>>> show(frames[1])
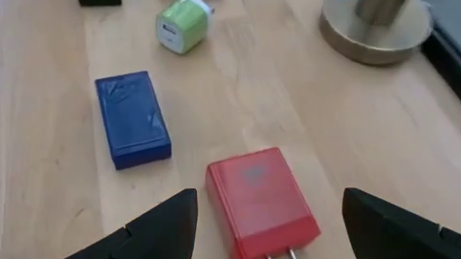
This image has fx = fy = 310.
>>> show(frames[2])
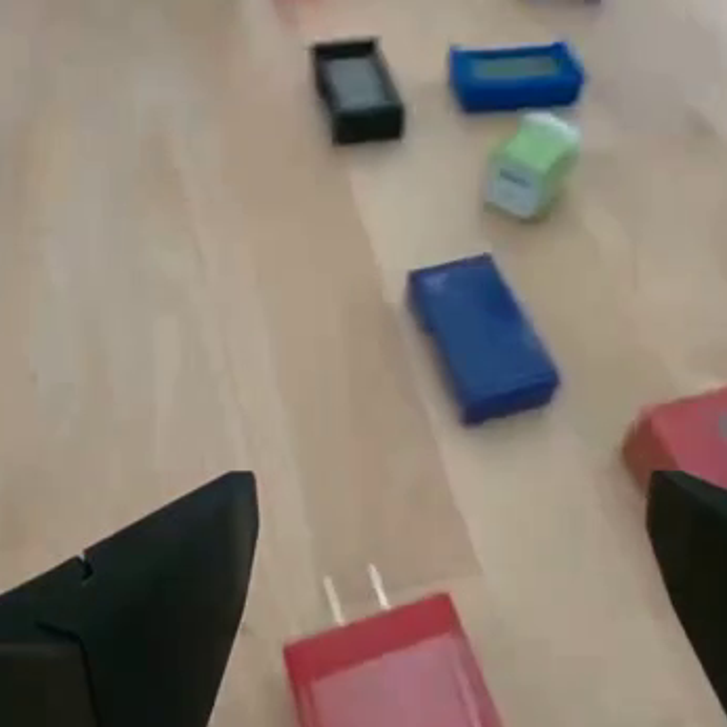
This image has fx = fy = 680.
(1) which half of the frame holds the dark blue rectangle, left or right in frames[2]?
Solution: right
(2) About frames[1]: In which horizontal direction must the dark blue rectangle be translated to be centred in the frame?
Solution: right
